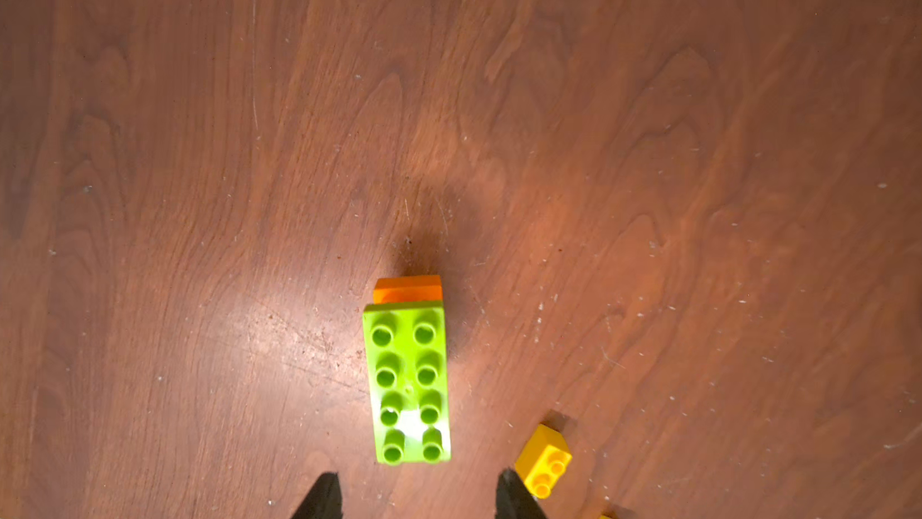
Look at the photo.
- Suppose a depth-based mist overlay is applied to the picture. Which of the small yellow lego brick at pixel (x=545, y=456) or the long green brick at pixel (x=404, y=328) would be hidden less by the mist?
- the long green brick
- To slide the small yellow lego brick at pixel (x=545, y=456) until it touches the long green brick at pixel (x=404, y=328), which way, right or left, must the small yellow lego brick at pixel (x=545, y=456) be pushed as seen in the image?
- left
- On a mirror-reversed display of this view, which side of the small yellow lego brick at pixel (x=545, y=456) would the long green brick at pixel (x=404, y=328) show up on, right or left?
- right
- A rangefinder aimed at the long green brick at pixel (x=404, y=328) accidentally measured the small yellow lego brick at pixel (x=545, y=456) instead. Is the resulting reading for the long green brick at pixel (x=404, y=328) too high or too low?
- too high
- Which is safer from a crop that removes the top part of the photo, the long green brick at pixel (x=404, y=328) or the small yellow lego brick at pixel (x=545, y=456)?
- the small yellow lego brick
